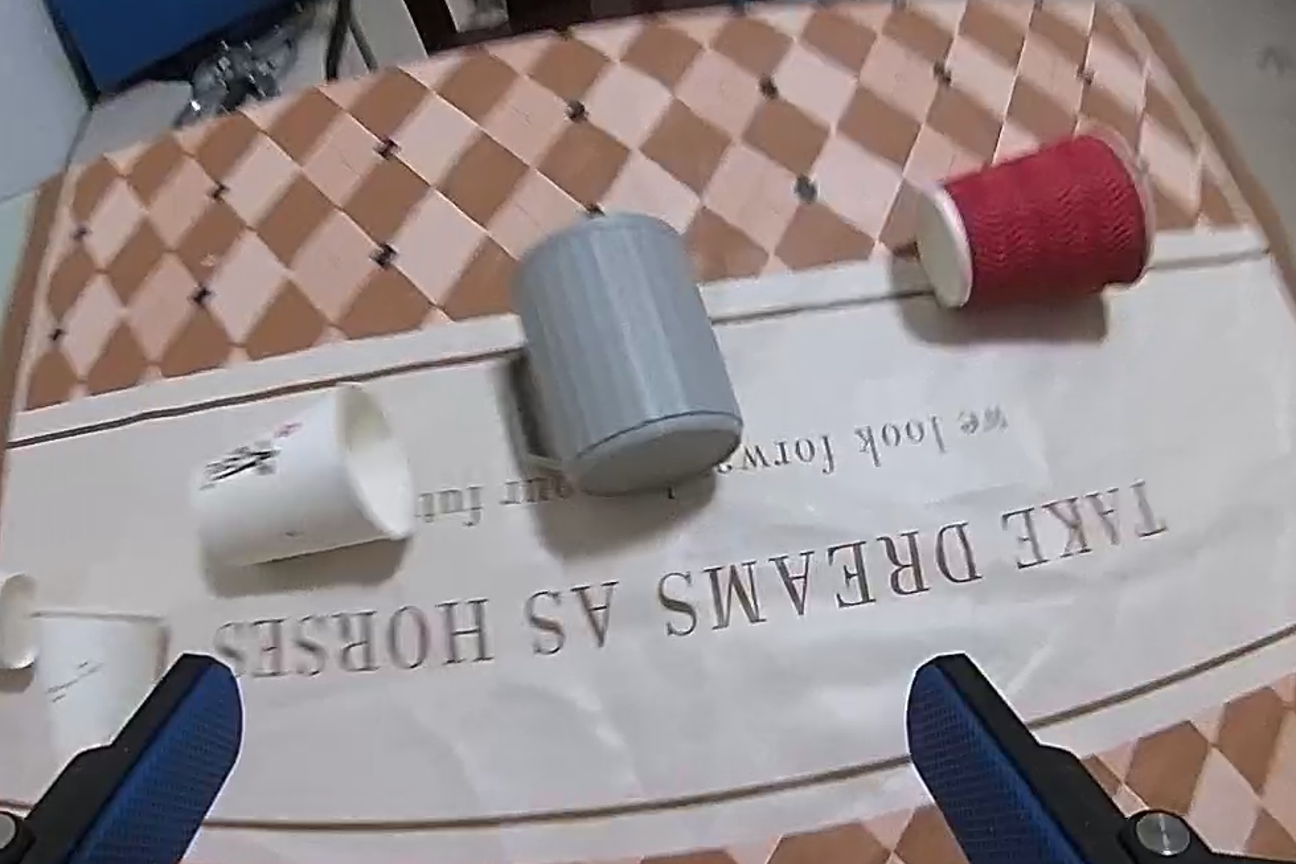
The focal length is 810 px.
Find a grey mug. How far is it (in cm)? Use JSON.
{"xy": [626, 388], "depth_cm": 30.5}
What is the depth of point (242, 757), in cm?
33.6
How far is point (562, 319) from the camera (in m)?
0.32
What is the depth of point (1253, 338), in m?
0.34
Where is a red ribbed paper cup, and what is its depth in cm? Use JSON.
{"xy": [1059, 220], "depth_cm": 32.2}
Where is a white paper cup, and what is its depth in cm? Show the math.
Position in the image: (324, 483)
Opposite edges: (288, 417), (311, 551)
Size in pixels = √((311 - 288)² + (551 - 417)²) = 136 px
Physical size ≈ 5.8 cm
Depth = focal length · physical size / size in pixels = 810 · 5.8 / 136 = 34.5 cm
